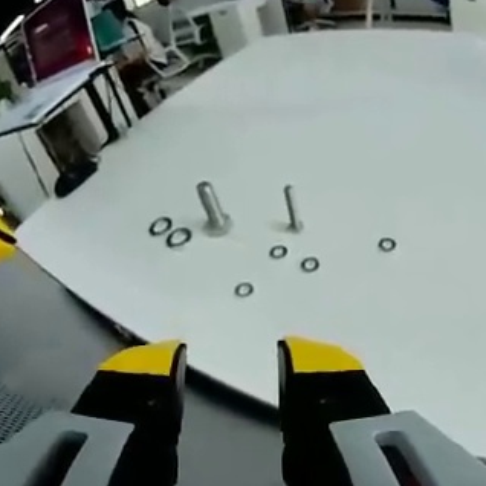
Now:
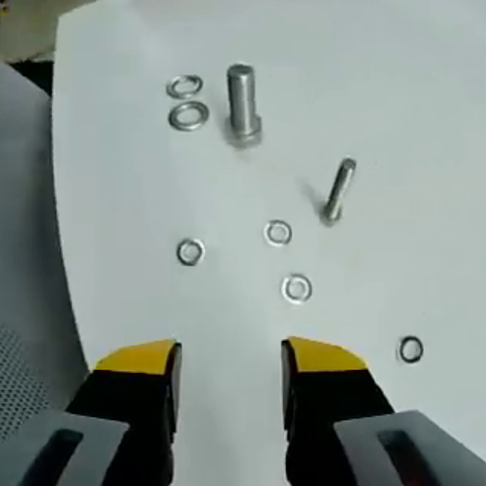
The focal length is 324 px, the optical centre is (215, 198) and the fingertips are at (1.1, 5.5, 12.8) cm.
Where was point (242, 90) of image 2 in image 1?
[209, 197]
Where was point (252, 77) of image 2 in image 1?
[210, 186]
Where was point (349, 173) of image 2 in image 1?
[291, 193]
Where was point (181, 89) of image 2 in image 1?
[159, 229]
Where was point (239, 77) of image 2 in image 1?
[204, 189]
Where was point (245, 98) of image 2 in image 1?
[213, 202]
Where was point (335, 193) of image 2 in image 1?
[292, 213]
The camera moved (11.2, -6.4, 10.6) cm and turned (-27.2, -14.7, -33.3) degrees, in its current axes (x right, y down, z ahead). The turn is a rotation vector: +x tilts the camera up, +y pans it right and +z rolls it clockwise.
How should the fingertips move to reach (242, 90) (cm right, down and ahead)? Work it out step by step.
Match in image 1: (209, 197)
Lens distortion: small
Corrected for the turn = (209, 197) rotated by (27.2, 14.7, 33.3) degrees = (346, 59)
Shift in x = 346 - 242 = 104 px
Pixels from centre = 346 - 215 = 131 px
Depth = (focal length * move right - pixels from centre * move ahead) / shift = (324 * 11.2 - 131 * 10.6) / 104 = (3628.8 - 1388.6) / 104 = 2240.2 / 104 = 21.5 cm
Right of the camera: about 1.8 cm
Down from the camera: about -7.5 cm
From the fingertips = (right, down, depth) - fingertips = (1.8, -7.5, 21.5) - (1.1, 5.5, 12.8) = (0.7, -13.0, 8.7) cm
If I closed now, would that point be between the fingertips? no
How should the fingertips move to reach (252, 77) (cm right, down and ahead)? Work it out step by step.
Match in image 1: (210, 186)
Lens distortion: small
Corrected for the turn = (210, 186) rotated by (27.2, 14.7, 33.3) degrees = (355, 48)
Shift in x = 355 - 252 = 103 px
Pixels from centre = 355 - 215 = 140 px
Depth = (focal length * move right - pixels from centre * move ahead) / shift = (324 * 11.2 - 140 * 10.6) / 103 = (3628.8 - 1484) / 103 = 2144.8 / 103 = 20.8 cm
Right of the camera: about 2.5 cm
Down from the camera: about -8.3 cm
From the fingertips = (right, down, depth) - fingertips = (2.5, -8.3, 20.8) - (1.1, 5.5, 12.8) = (1.4, -13.8, 8.0) cm
If I closed now, would that point be between the fingertips? no
